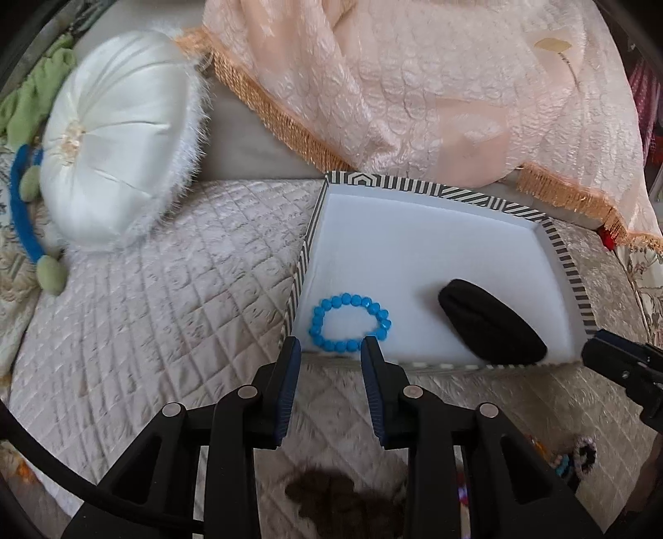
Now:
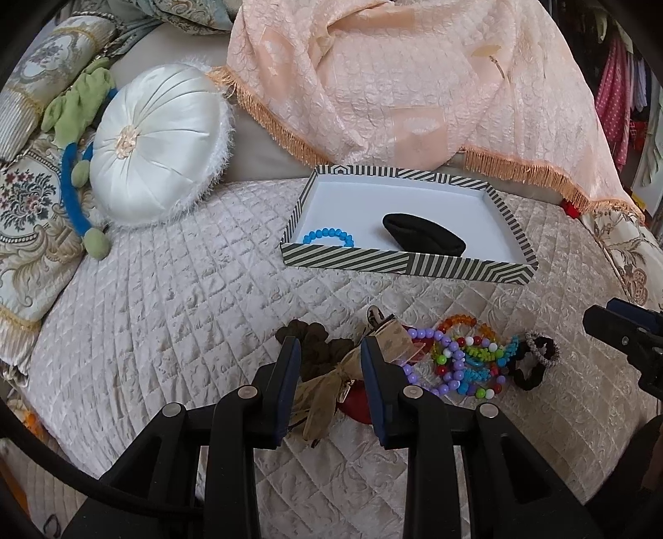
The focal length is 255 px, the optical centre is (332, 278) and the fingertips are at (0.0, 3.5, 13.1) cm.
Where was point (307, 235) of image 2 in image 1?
[318, 306]
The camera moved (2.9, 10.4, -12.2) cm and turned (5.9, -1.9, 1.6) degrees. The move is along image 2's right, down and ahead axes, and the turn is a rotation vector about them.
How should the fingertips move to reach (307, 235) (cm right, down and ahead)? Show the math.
In image 1: (318, 306)
Lens distortion: small
Corrected for the turn = (318, 306) rotated by (-5.9, 1.9, -1.6) degrees = (327, 333)
Disparity in y = 333 - 235 = 98 px
Pixels from centre = 333 - 278 = 55 px
Depth = (focal length * move down - pixels from centre * move ahead) / disparity = (255 * 10.4 - 55 * (-12.2)) / 98 = (2652 - (-671)) / 98 = 3323 / 98 = 33.9 cm
Right of the camera = (x - centre x) * depth / focal length = (307 - 332) * 33.9 / 255 = -3.3 cm
Down from the camera = (y - centre y) * depth / focal length = (235 - 278) * 33.9 / 255 = -5.7 cm
Offset = (right, down, depth) - fingertips = (-3.3, -5.7, 33.9) - (0.0, 3.5, 13.1) = (-3.3, -9.2, 20.8) cm
Would closing now pinch that exact spot? no
